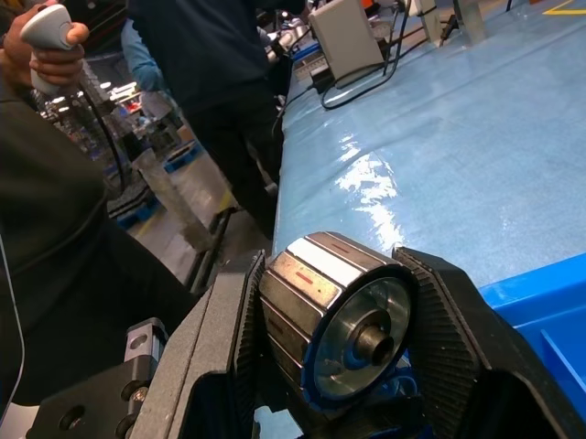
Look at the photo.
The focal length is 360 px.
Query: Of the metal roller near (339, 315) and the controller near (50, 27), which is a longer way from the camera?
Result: The controller is more distant.
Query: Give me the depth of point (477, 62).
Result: It's about 55.7cm away.
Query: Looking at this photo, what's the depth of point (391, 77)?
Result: Maybe 66.5cm.
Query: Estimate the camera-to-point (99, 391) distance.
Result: It's 11.1cm away.
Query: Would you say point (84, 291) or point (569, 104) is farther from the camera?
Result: The farther one is point (84, 291).
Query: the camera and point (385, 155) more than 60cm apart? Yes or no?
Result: no
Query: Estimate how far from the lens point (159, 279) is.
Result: I'd say 59.1cm.
